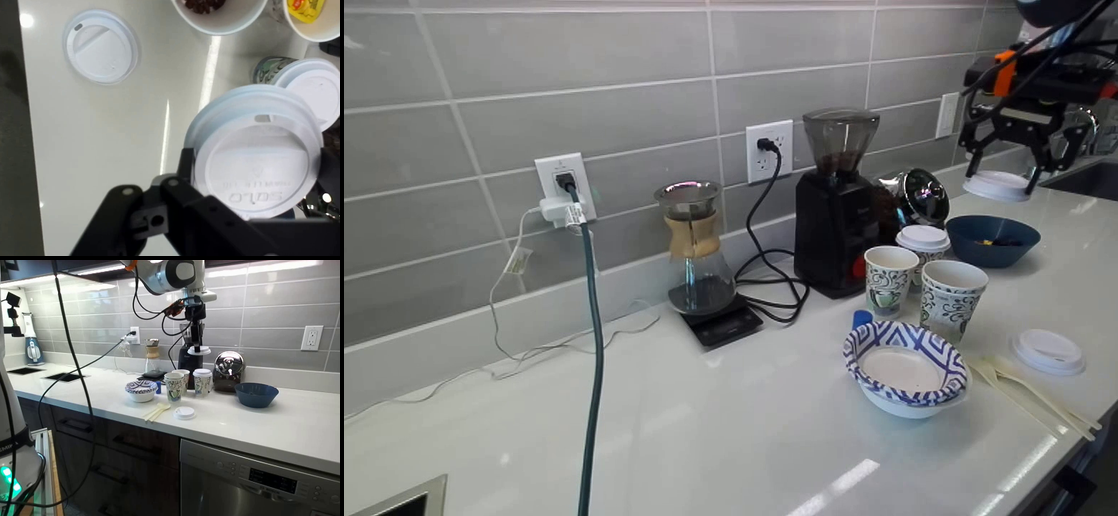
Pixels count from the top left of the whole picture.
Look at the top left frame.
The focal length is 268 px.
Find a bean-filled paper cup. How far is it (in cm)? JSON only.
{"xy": [237, 13], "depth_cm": 27.1}
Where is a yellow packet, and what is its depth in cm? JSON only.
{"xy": [311, 7], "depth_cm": 32.8}
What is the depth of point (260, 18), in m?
0.364
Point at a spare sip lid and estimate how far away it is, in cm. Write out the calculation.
Position in the image: (101, 48)
Edges: (79, 73), (122, 20)
Span in pixels = sqrt((122 - 79)^2 + (73 - 20)^2) = 68 px
True span: about 8.4 cm
Depth = focal length * true span / span in pixels = 268 * 8.4 / 68 = 33.1 cm
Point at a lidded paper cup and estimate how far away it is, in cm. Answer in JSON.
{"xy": [318, 89], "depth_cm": 29.0}
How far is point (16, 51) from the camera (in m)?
1.122
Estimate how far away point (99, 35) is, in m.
0.321
